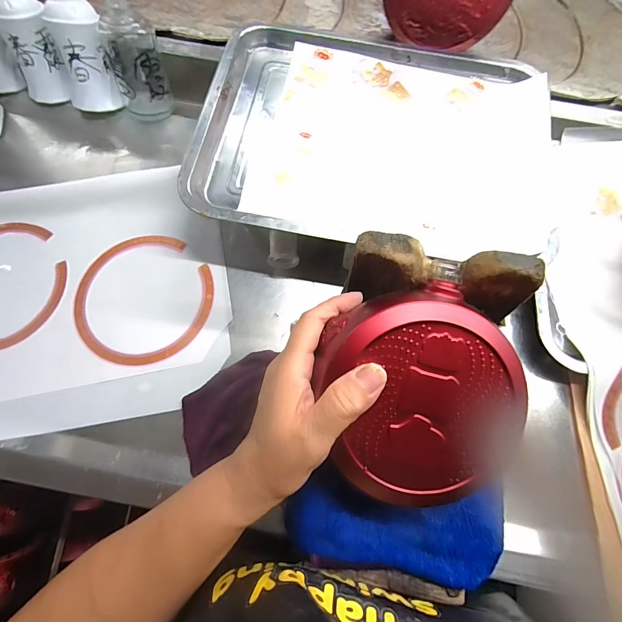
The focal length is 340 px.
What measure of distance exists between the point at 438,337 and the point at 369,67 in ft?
1.116

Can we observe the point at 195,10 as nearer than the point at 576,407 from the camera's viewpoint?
No

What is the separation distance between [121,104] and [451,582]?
1.906 feet

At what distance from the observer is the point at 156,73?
0.391 metres

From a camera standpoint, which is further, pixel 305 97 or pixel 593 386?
pixel 305 97

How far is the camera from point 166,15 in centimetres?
43.6

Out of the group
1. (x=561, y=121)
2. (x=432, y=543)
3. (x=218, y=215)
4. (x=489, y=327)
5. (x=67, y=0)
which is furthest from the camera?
(x=561, y=121)

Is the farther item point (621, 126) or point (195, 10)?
point (195, 10)

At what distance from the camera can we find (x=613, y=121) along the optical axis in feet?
1.288

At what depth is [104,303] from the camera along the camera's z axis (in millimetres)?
352

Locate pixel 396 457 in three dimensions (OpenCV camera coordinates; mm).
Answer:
(54, 92, 215)

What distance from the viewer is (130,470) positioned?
0.303 metres

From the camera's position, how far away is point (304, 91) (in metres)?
0.378

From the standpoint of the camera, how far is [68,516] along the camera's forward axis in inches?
19.63

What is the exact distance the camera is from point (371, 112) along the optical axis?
37.6cm

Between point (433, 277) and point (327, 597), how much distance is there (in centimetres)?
21.2

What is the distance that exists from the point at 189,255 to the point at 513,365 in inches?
12.38

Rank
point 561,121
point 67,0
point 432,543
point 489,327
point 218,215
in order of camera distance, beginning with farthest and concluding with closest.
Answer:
point 561,121 > point 67,0 > point 218,215 > point 432,543 > point 489,327

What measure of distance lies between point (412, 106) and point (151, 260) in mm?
328

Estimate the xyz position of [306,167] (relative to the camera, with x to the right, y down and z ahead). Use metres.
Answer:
(-0.004, -0.147, 0.352)

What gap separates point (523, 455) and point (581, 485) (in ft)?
0.161

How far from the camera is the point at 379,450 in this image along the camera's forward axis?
0.702ft

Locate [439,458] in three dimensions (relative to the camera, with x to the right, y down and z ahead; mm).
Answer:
(81, 92, 215)
